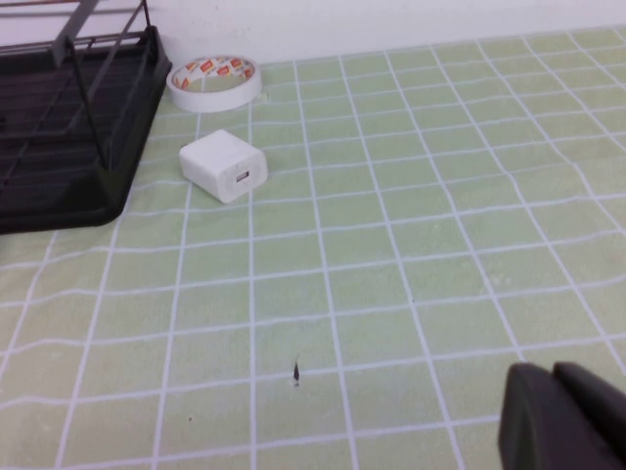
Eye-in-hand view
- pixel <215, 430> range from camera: 30 cm
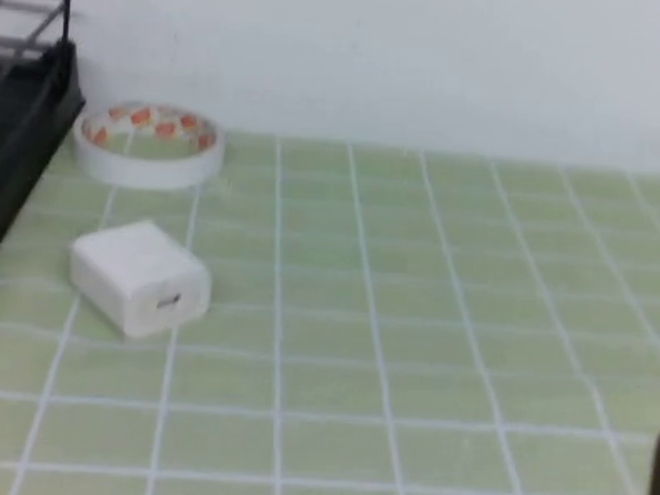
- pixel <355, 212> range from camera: 58 cm
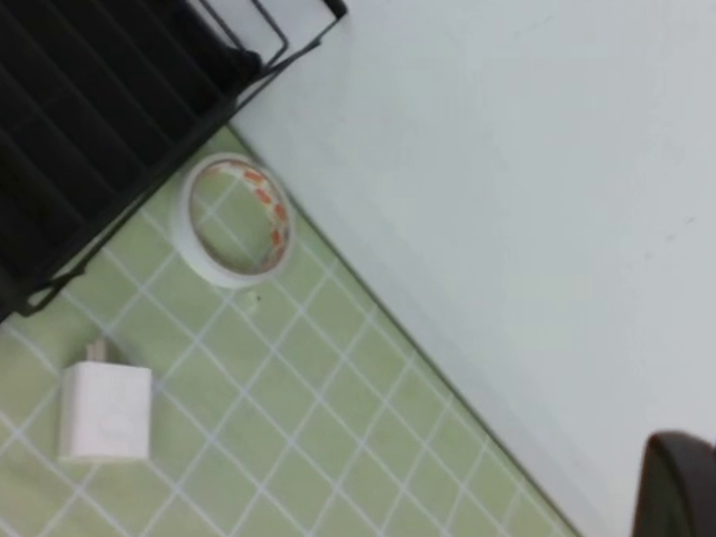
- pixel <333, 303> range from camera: 68 cm
